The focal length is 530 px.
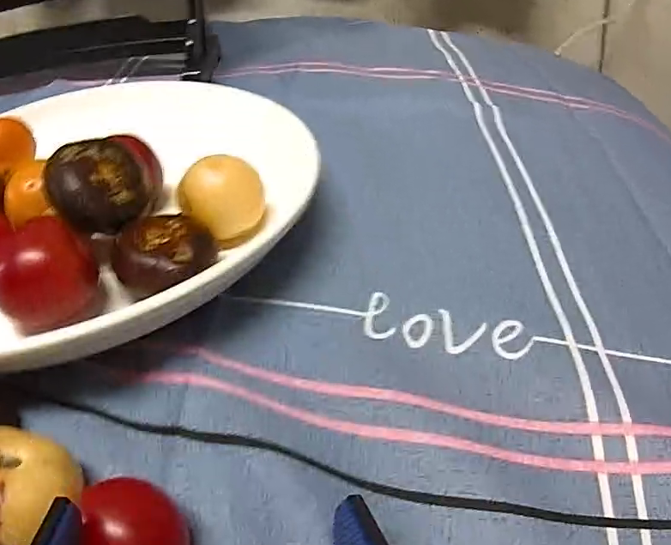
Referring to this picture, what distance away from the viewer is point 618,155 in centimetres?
33.9

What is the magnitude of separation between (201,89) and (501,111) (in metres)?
0.211

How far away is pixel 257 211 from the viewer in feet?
0.707

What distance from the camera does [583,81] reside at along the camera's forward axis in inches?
18.47

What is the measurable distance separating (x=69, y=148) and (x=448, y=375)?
0.169 m

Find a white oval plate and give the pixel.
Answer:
(270, 191)

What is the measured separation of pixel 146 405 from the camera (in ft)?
0.527

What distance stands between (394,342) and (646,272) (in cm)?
15.1

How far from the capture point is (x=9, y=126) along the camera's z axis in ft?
0.839

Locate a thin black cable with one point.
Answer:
(474,502)

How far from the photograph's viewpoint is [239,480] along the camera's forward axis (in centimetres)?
14.1

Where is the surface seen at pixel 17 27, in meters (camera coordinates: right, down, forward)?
(-0.681, -0.617, 0.975)

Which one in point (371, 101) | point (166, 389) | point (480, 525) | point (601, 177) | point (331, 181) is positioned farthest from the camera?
point (371, 101)

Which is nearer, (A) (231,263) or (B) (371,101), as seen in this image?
(A) (231,263)

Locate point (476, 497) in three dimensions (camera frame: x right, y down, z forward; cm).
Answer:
(4.5, 6.3, 14.3)

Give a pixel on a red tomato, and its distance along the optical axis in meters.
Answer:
(135, 536), 0.105 meters

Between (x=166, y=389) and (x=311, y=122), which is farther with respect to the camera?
(x=311, y=122)

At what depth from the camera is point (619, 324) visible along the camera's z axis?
0.205 metres

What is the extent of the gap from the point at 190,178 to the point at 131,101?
149 millimetres

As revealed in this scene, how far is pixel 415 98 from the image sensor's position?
373 mm
